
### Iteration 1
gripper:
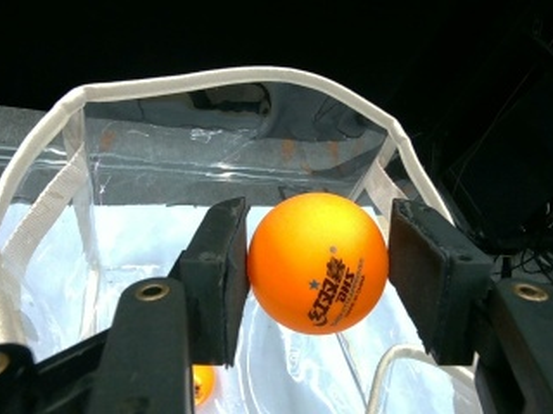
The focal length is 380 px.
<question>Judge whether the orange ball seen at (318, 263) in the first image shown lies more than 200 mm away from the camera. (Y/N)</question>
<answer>N.</answer>

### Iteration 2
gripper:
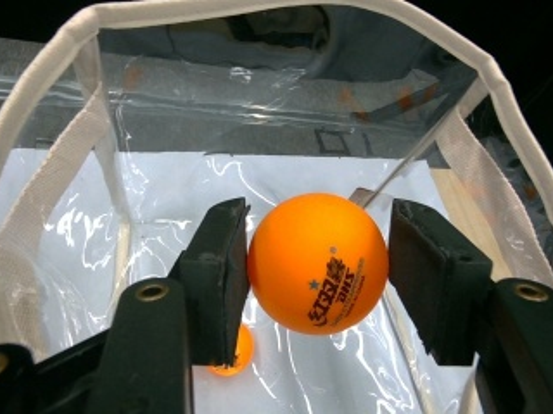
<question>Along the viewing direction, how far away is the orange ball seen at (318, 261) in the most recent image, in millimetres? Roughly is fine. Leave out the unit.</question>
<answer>76</answer>
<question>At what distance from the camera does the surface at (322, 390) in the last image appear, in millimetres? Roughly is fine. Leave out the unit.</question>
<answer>298</answer>
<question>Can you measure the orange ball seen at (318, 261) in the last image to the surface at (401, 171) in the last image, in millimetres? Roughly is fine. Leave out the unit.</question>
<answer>257</answer>
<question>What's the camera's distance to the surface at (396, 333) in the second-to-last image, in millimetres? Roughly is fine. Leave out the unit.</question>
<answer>404</answer>
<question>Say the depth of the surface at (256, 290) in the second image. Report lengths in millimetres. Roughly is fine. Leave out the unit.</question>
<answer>88</answer>
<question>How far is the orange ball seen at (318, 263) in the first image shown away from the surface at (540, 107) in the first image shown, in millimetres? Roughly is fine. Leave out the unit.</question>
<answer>1395</answer>
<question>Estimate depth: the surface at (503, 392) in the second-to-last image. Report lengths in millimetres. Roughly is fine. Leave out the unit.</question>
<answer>62</answer>
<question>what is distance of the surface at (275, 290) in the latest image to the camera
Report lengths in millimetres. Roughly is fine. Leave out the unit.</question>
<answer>81</answer>
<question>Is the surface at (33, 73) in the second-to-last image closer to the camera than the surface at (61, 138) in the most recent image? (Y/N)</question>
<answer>N.</answer>
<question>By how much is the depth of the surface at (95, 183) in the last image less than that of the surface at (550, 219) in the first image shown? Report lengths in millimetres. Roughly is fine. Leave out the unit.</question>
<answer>1186</answer>
